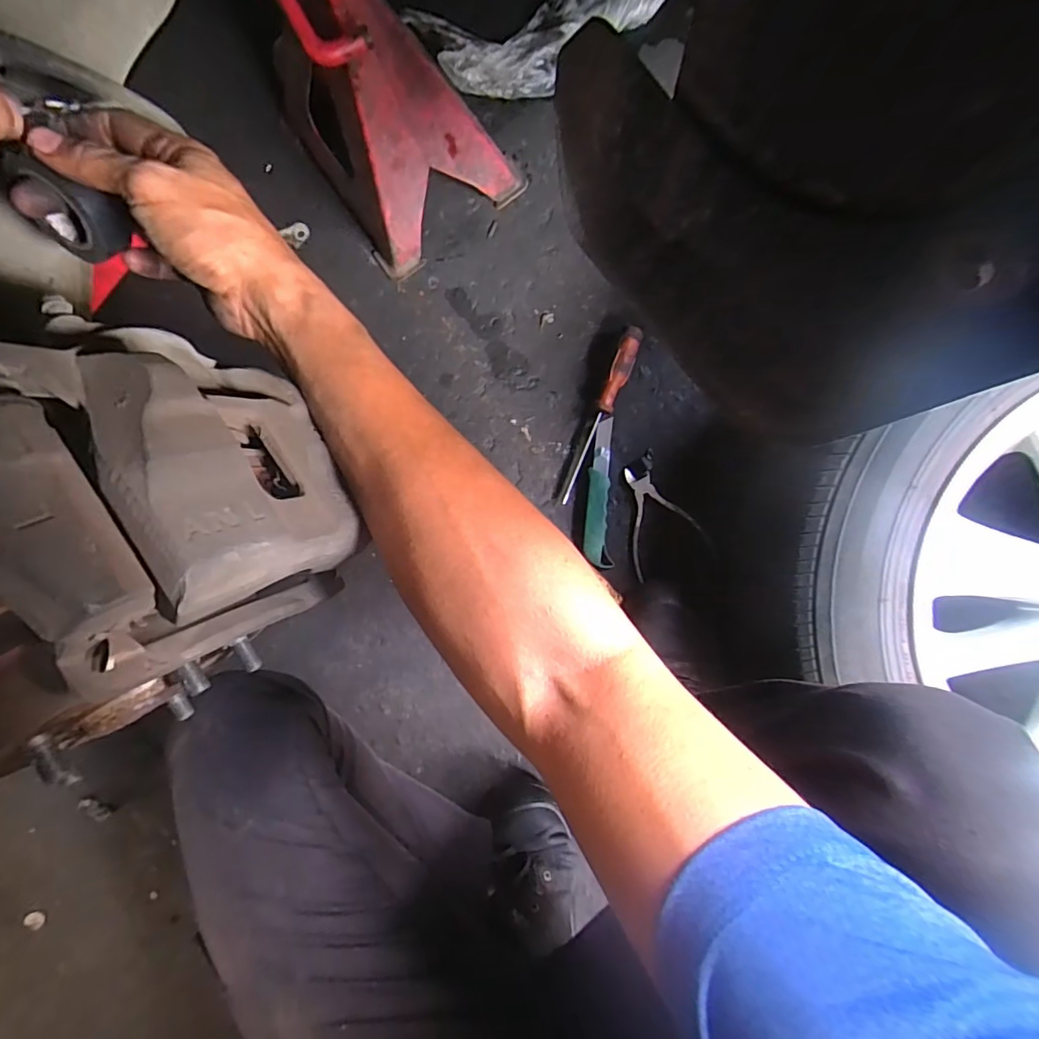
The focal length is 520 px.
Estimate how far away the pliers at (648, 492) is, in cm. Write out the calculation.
Opposite edges: (651, 451), (639, 583)
Actual span across the line of sight: about 16.6 cm
Apparent span = sqrt((651 - 639)^2 + (583 - 451)^2) = 133 px
Distance = focal length * actual span / apparent span = 520 * 16.6 / 133 = 64.9 cm
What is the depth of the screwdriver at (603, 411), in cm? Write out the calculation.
Opposite edges: (637, 327), (566, 504)
Actual span across the line of sight: about 23.9 cm
Apparent span = sqrt((637 - 566)^2 + (504 - 327)^2) = 191 px
Distance = focal length * actual span / apparent span = 520 * 23.9 / 191 = 65.1 cm
